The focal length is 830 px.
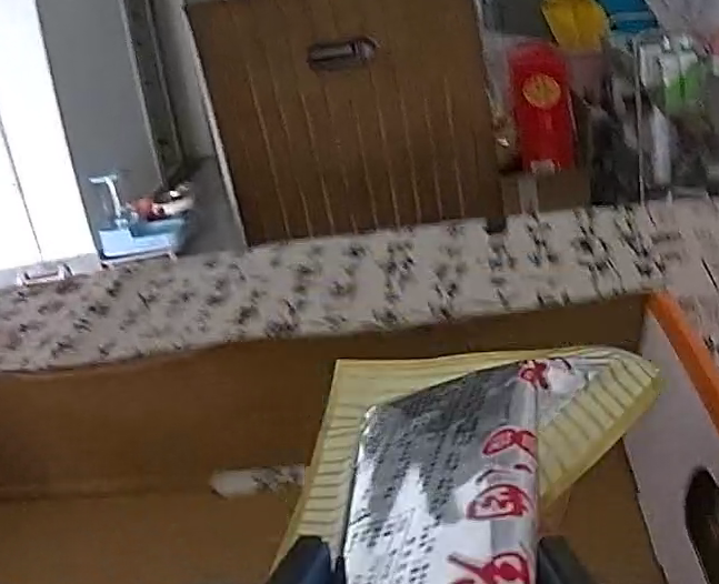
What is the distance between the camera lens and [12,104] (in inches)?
103.44

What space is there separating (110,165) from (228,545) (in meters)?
2.922

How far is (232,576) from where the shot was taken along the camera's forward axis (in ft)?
0.985

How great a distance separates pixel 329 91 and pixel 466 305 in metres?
0.691

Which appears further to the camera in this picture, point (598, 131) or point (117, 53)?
point (117, 53)

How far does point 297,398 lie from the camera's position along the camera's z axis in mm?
333

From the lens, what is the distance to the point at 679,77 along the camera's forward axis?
1729 mm

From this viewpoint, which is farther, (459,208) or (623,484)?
(459,208)

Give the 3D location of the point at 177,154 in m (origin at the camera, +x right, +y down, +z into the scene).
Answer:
(-0.848, -0.641, 3.754)

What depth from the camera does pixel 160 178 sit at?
11.590ft

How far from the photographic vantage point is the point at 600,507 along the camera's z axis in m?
0.297

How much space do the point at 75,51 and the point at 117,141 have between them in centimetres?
44.3

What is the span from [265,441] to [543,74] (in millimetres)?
1627

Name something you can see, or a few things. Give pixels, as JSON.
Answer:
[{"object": "silver snack bag", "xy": [447, 516]}, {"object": "yellow striped packet", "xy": [343, 446]}]

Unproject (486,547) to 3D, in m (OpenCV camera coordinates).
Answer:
(0.018, 0.037, 0.116)

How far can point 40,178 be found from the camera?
2.741 meters

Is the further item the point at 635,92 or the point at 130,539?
the point at 635,92

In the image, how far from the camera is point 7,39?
253.3 centimetres
